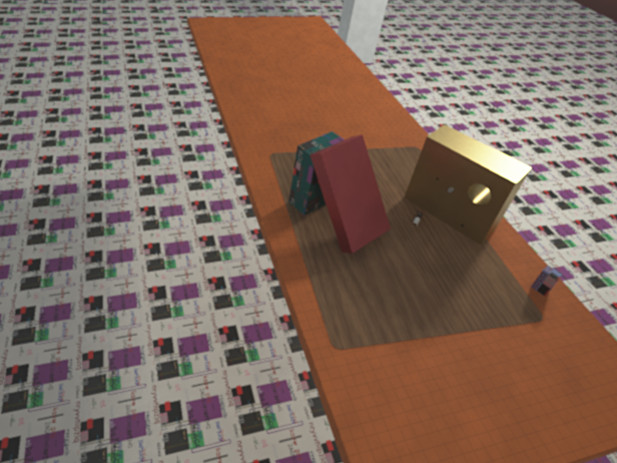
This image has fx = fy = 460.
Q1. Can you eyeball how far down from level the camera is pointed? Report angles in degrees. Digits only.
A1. 45

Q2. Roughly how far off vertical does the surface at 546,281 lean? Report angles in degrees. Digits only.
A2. 0

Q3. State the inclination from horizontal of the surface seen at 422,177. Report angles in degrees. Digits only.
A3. 90

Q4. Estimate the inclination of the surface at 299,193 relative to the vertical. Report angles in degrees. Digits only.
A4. 0

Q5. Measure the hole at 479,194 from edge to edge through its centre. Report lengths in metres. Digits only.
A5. 0.046

